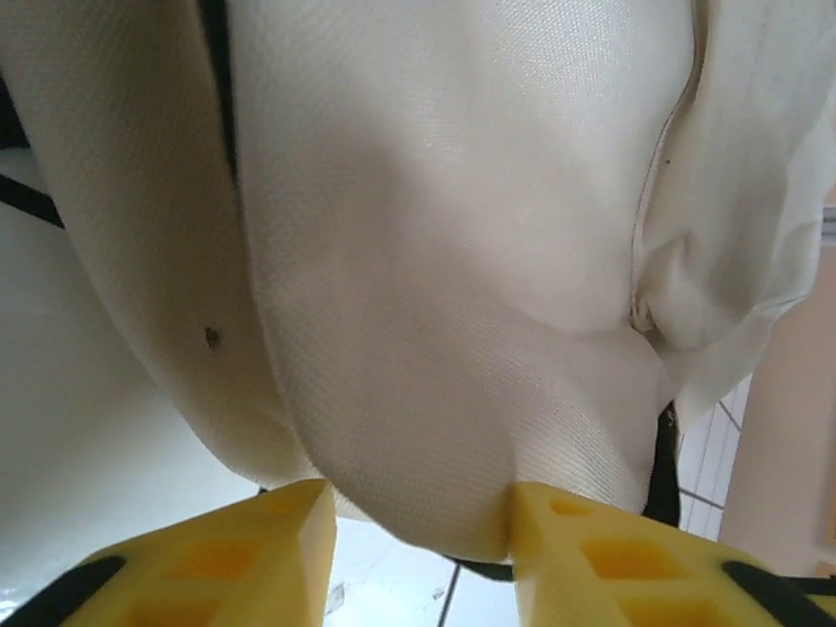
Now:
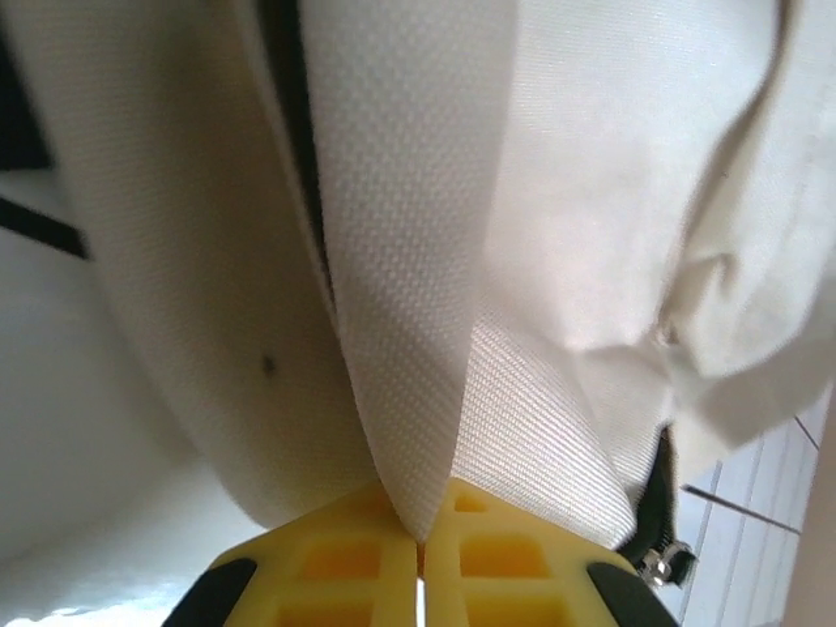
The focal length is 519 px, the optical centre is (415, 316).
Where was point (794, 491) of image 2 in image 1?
[718, 468]
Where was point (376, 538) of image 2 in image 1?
on the gripper
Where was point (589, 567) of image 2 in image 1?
on the gripper
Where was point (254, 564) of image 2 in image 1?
on the gripper
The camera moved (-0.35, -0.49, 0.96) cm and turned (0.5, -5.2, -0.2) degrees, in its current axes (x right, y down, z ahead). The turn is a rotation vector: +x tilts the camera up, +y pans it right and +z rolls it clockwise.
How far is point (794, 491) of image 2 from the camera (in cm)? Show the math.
Same point in image 1: (718, 468)
Lens distortion: small
Without the rotation = (718, 468) rotated by (-0.5, 5.2, 0.2) degrees = (785, 484)
Parallax in x = 785 − 794 = -9 px, too small to triangulate
Depth ≈ 53.0 cm
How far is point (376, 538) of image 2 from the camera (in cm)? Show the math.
Same point in image 1: it moves with the camera, so can't triangulate
Depth ≈ 7.1 cm
